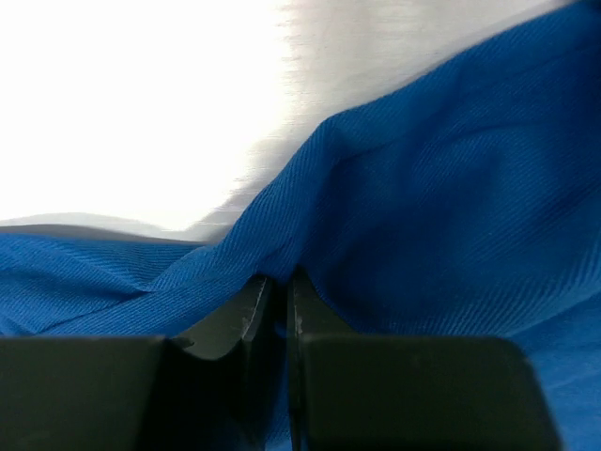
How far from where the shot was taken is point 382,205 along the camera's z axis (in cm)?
12.8

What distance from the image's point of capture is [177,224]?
0.14 meters

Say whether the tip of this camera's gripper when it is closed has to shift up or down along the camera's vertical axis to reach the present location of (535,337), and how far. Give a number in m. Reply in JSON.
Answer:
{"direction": "down", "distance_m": 0.023}

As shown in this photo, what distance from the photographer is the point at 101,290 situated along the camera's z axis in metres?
0.14

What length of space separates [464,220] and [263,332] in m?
0.08

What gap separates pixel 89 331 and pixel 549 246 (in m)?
0.16

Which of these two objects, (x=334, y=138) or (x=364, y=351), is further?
(x=334, y=138)

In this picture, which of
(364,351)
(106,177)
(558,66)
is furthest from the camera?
(106,177)

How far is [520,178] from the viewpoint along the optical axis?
0.381ft

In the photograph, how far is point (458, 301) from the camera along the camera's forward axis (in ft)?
0.40

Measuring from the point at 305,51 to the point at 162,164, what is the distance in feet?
0.21

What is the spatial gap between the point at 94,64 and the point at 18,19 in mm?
25

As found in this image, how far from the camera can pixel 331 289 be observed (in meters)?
0.14

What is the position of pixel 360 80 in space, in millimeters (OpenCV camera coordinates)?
(21, -49, 119)

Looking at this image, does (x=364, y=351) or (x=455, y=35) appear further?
(x=455, y=35)

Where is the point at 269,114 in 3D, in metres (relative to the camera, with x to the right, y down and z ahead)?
(-0.009, -0.040, 0.125)

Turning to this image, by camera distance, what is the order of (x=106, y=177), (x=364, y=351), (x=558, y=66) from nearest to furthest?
1. (x=364, y=351)
2. (x=558, y=66)
3. (x=106, y=177)

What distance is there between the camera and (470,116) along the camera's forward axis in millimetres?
118

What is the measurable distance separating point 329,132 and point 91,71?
8.2cm

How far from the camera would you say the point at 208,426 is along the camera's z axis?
55 mm

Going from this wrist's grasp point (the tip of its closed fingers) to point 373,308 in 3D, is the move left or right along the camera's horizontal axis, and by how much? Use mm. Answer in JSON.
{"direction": "right", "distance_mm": 34}

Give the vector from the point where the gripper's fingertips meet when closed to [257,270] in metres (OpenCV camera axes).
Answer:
(-0.008, -0.004, -0.022)

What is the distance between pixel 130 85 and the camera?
0.12m

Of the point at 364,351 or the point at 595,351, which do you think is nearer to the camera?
the point at 364,351

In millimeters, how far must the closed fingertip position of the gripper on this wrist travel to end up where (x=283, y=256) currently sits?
25

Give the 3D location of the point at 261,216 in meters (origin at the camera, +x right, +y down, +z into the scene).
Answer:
(-0.011, -0.005, 0.120)

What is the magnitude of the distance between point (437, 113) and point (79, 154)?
5.00 inches
